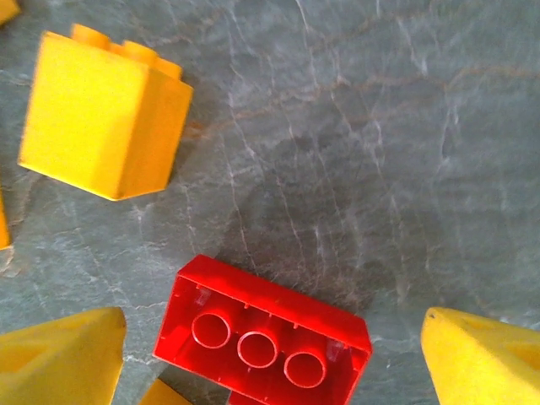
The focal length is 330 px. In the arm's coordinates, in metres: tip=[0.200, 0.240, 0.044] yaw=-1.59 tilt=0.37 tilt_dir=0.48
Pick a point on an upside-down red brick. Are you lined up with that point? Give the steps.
Upside-down red brick: pixel (261, 337)
Spot straight below the gripper: (281, 305)
Error right in the picture ≈ -0.008 m
Error up in the picture ≈ -0.013 m
Picture right, in the arm's axes = (cos(yaw), sin(yaw)) = (cos(-1.59), sin(-1.59)) = (-0.019, -1.000)
Picture up, in the arm's axes = (-sin(yaw), cos(yaw)) = (1.000, -0.019)
Move = error right * picture right + error up * picture up = -0.008 * (-0.019, -1.000) + (-0.013) * (1.000, -0.019) = (-0.013, 0.008) m
Target = tip + move = (0.200, 0.240) + (-0.013, 0.008) = (0.187, 0.248) m
Length of the move = sqrt((-0.013)^2 + 0.008^2) = 0.015 m
Lined up (within 0.02 m)? 0.015 < 0.02, so yes
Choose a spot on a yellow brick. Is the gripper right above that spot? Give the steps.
Yellow brick: pixel (105, 118)
Spot straight below the gripper: (281, 305)
Error right in the picture ≈ -0.046 m
Error up in the picture ≈ 0.057 m
Picture right, in the arm's axes = (cos(yaw), sin(yaw)) = (cos(-1.59), sin(-1.59)) = (-0.019, -1.000)
Picture up, in the arm's axes = (-sin(yaw), cos(yaw)) = (1.000, -0.019)
Move = error right * picture right + error up * picture up = -0.046 * (-0.019, -1.000) + 0.057 * (1.000, -0.019) = (0.058, 0.045) m
Target = tip + move = (0.200, 0.240) + (0.058, 0.045) = (0.258, 0.285) m
Length of the move = sqrt(0.058^2 + 0.045^2) = 0.073 m
Lined up (within 0.02 m)? 0.073 >= 0.02, so no
